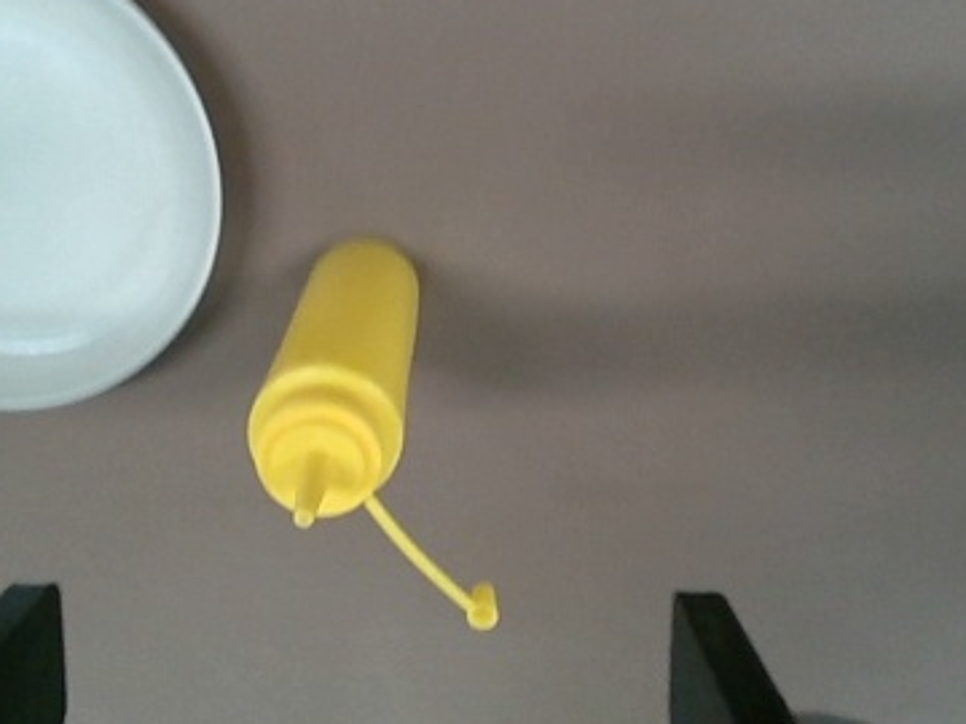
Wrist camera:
the yellow squeeze bottle at (x=326, y=422) ahead of fingertips along the gripper's axis	5.5 inches
side shift to align with the yellow squeeze bottle at (x=326, y=422)	0.9 inches left
